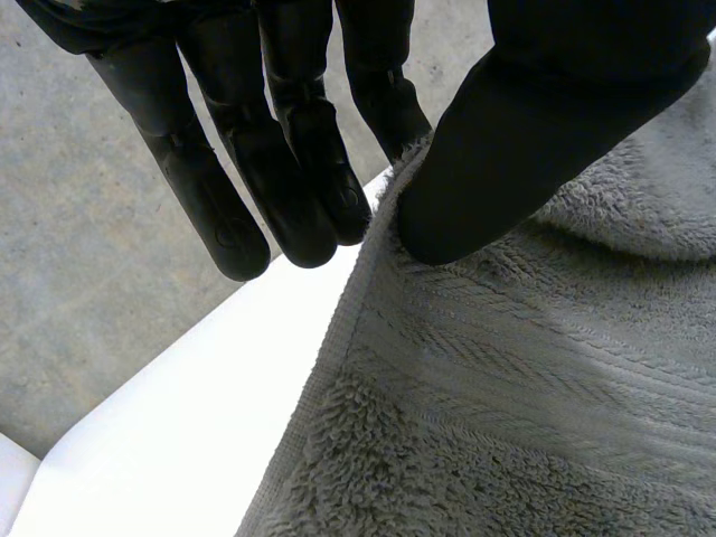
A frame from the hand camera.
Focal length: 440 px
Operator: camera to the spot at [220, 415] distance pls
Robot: 36.8 cm
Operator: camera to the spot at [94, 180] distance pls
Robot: 53.4 cm
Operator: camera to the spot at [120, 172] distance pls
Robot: 54.4 cm
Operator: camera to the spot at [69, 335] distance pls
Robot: 55.1 cm
